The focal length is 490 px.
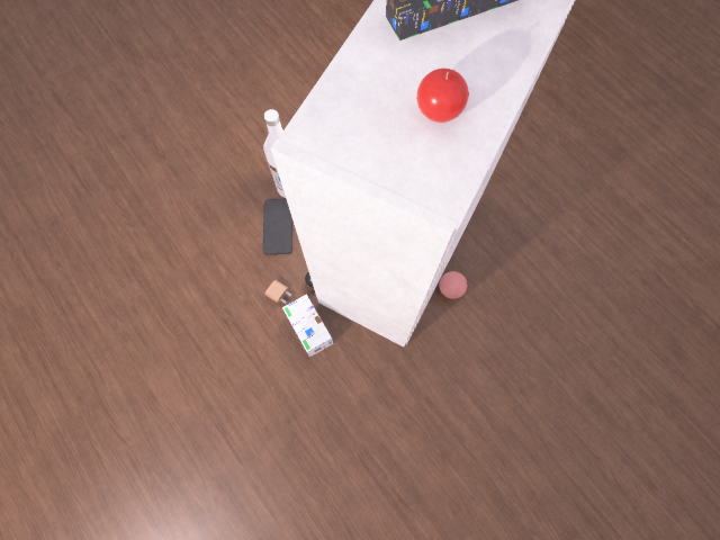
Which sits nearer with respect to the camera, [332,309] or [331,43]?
[332,309]

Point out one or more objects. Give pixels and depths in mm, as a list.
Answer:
- phone (277, 227): 1269 mm
- ball (452, 285): 1155 mm
- plug (277, 291): 1193 mm
- box (307, 325): 1119 mm

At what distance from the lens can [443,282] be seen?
1.168m

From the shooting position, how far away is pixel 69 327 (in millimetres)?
1191

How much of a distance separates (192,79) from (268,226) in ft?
1.788

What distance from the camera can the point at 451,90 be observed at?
0.542 meters

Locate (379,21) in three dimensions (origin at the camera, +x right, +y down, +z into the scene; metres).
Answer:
(0.026, -0.327, 0.645)

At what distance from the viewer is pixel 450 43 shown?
0.632m

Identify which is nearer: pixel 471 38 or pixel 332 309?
pixel 471 38

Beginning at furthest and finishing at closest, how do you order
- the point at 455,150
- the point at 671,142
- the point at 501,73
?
the point at 671,142, the point at 501,73, the point at 455,150

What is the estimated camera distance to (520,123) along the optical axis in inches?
54.50

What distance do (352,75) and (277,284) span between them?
67.6cm

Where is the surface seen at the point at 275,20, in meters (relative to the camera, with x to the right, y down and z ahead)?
(-0.264, -0.773, 1.516)

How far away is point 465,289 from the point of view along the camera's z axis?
3.834 feet

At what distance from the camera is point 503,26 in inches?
25.23

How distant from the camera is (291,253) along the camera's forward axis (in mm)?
1254

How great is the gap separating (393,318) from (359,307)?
91mm

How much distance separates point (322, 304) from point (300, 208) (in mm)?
528
